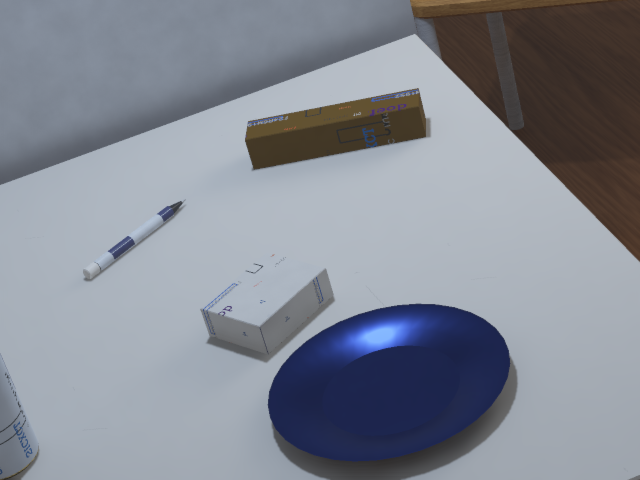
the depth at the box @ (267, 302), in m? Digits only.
1.51
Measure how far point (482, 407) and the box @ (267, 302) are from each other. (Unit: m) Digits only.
0.26
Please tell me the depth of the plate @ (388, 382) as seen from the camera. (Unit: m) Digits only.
1.42
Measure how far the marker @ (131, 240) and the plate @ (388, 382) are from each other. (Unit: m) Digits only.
0.41
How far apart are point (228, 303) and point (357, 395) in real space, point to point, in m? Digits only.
0.18
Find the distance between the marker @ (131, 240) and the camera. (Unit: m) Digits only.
1.72
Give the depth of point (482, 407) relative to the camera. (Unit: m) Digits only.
1.34
